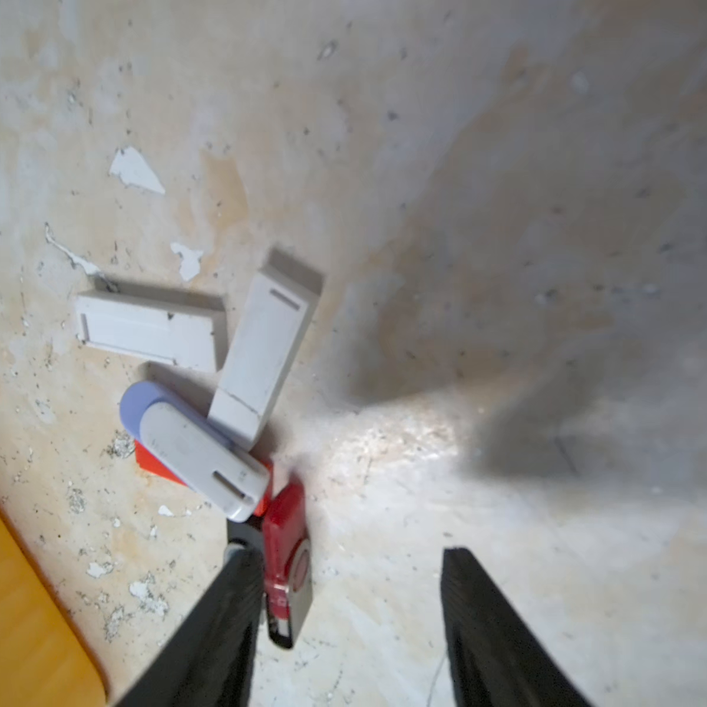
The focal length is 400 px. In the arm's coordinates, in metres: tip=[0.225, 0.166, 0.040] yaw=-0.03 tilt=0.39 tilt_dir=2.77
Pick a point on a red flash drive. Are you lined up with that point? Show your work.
Red flash drive: at (283, 524)
Spot straight below the gripper: (372, 485)
Offset right in the picture ≈ -0.024 m
Offset up in the picture ≈ -0.012 m
Picture right, in the arm's axes = (cos(yaw), sin(yaw)) = (cos(-0.03), sin(-0.03)) = (1.000, -0.030)
Picture up, in the arm's axes = (-sin(yaw), cos(yaw)) = (0.030, 1.000)
Move = offset right × picture right + offset up × picture up = -0.024 × (1.000, -0.030) + (-0.012) × (0.030, 1.000) = (-0.024, -0.011) m
Goal = tip + move = (0.225, 0.166) + (-0.024, -0.011) = (0.201, 0.155) m
Length of the move = √((-0.024)² + (-0.011)²) = 0.026 m
Lined up (within 0.02 m)? 0.026 ≥ 0.02, so no
